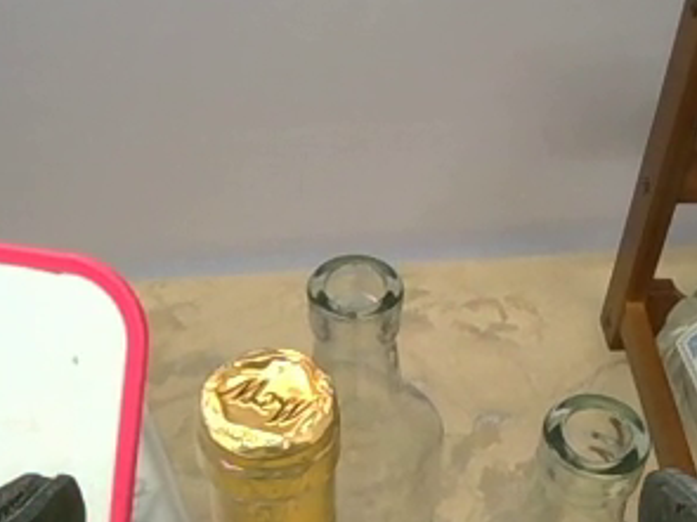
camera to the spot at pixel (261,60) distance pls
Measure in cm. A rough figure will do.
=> 59 cm.
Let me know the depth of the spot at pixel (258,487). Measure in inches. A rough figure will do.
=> 8 in.
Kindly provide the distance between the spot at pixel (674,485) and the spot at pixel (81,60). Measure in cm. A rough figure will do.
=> 51 cm.
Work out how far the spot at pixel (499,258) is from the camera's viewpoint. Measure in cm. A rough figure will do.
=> 71 cm.
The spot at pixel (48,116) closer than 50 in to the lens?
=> Yep.
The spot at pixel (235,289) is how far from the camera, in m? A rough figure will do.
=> 0.68 m.
